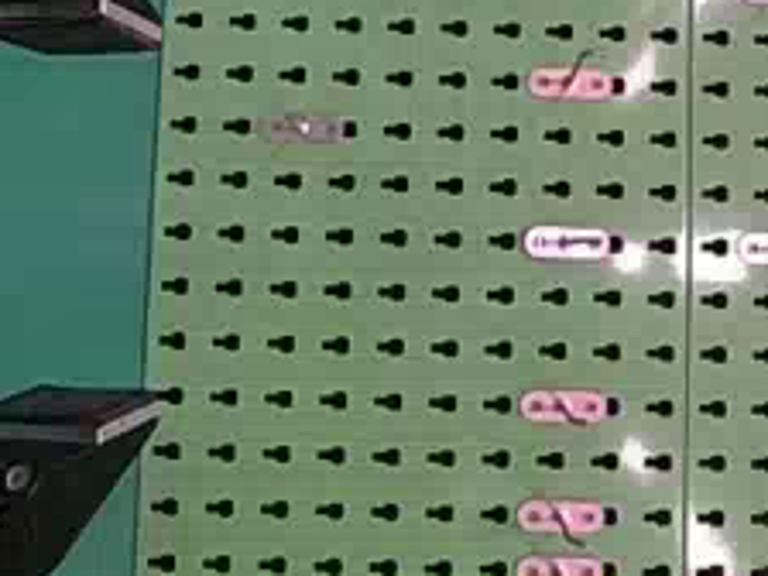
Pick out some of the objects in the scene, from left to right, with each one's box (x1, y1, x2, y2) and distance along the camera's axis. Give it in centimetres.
- pink pegboard hook: [518, 501, 607, 538]; 70.1 cm
- pink pegboard hook: [521, 391, 610, 425]; 70.7 cm
- pink pegboard hook: [521, 226, 621, 264]; 71.4 cm
- pink pegboard hook: [528, 65, 624, 103]; 72.4 cm

